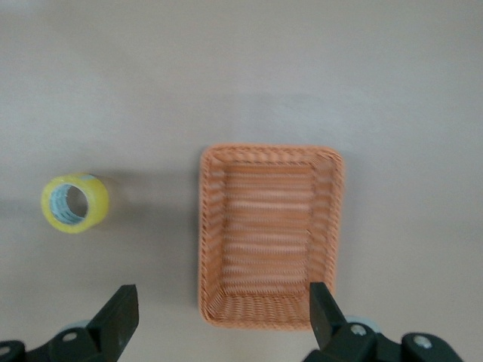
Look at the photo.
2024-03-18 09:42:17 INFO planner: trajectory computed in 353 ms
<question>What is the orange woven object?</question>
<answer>A rectangular basket</answer>
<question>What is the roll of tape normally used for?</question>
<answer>It is used for sealing or sticking things together.</answer>
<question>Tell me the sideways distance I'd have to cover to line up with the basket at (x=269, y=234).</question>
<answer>0.067 m right.</answer>
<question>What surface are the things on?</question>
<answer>They are on a plain, smooth, light grey surface.</answer>
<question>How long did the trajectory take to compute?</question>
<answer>The trajectory took 353 ms to compute.</answer>
